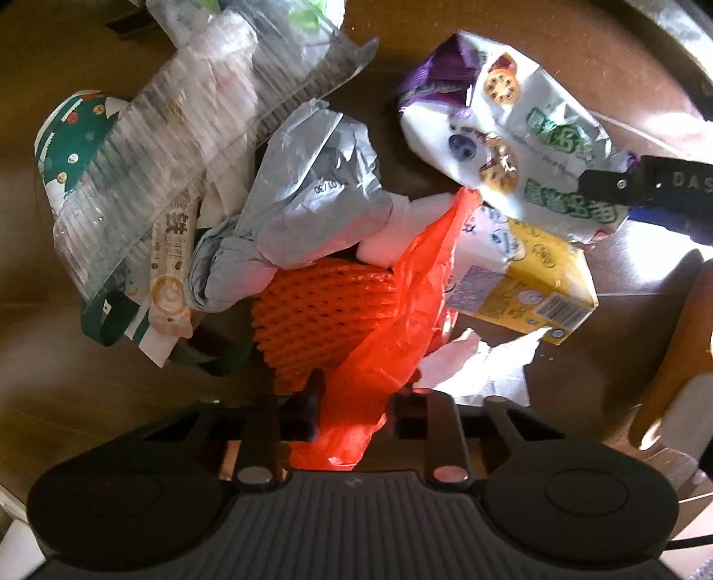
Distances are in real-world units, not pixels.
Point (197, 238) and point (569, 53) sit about 28.2cm from each other.
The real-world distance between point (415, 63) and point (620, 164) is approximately 13.9cm.
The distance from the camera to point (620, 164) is 14.0cm.
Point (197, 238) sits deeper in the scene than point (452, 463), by 11.0cm.
